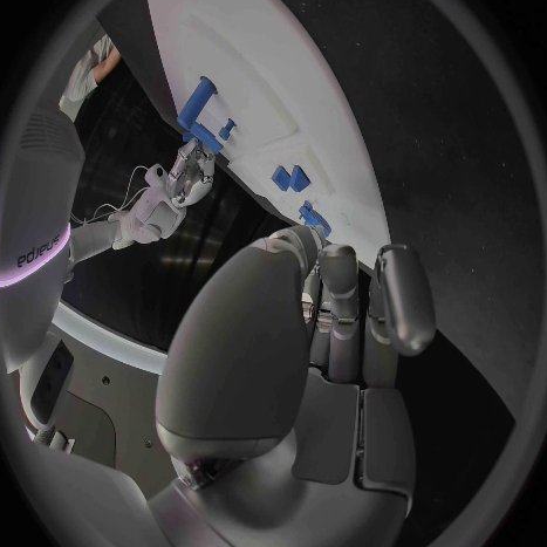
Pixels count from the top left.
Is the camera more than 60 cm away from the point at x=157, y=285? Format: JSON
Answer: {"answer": true}
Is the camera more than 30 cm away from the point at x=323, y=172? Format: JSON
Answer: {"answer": false}
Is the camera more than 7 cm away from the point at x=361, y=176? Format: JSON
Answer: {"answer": true}
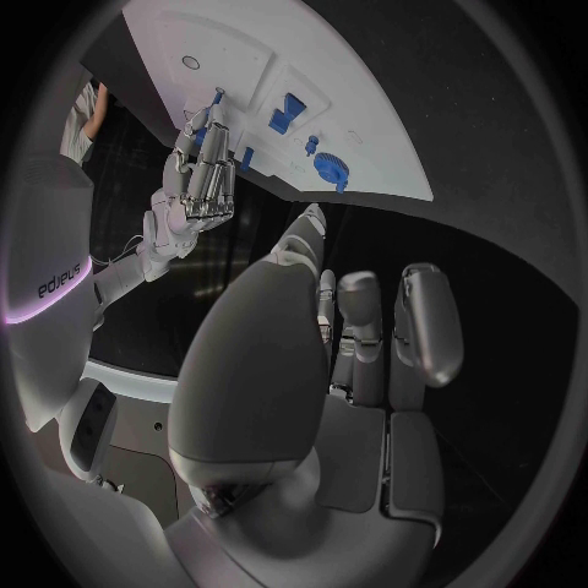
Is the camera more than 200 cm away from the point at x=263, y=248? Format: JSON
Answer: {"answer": false}
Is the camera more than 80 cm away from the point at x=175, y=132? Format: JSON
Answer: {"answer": false}
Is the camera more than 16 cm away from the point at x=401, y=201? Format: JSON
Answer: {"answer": true}
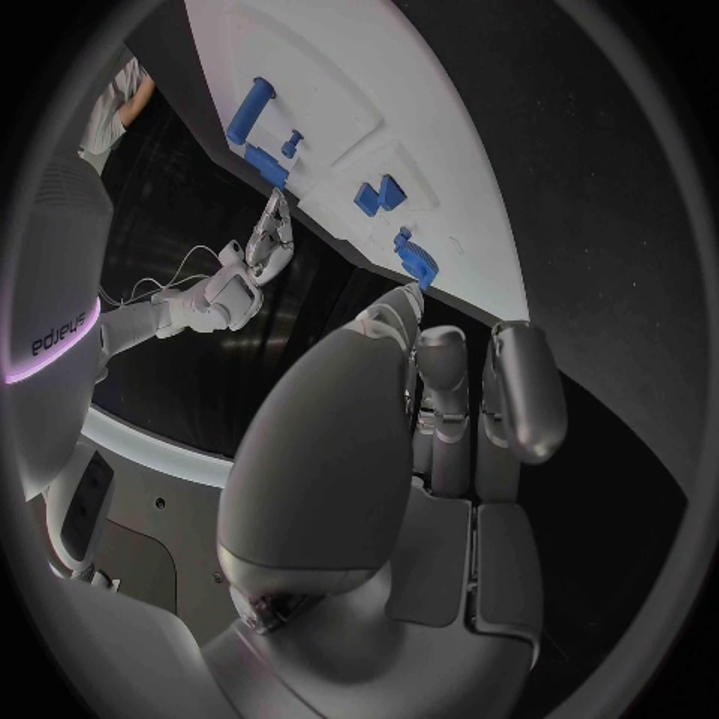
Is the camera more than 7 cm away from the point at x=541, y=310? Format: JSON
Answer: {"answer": true}
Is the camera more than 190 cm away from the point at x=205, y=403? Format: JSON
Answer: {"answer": false}
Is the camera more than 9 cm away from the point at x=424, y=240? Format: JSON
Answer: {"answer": true}
